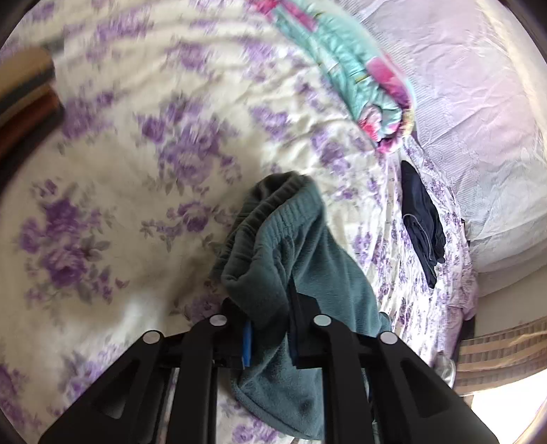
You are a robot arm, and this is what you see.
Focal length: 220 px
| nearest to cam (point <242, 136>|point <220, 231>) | point <220, 231> |
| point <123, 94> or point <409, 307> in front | point <123, 94> |
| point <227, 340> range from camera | 0.070 m |
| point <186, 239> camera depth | 0.106 m |
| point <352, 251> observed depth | 0.196 m |
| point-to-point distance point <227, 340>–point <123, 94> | 0.147 m |
